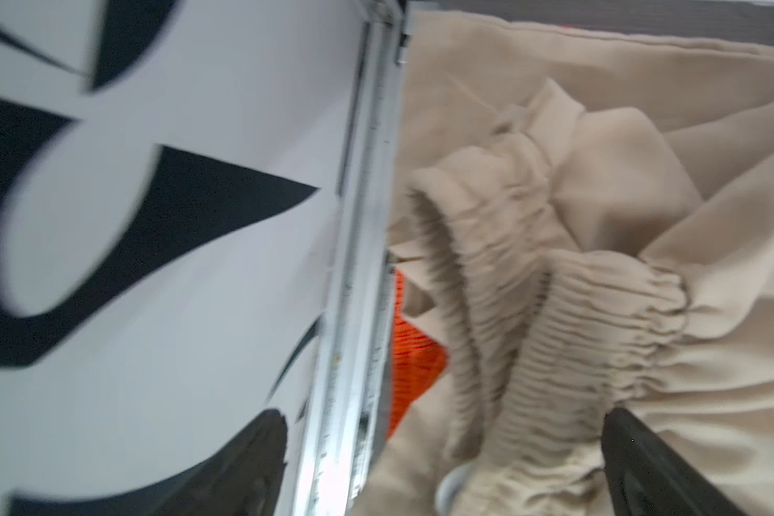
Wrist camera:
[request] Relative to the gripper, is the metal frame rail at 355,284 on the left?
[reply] yep
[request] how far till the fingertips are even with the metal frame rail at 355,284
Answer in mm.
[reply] 153 mm
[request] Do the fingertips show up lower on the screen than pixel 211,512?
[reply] nope
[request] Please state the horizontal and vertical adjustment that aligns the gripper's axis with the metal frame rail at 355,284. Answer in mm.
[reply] left: 58 mm and down: 59 mm
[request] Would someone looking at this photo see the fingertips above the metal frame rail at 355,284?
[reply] nope
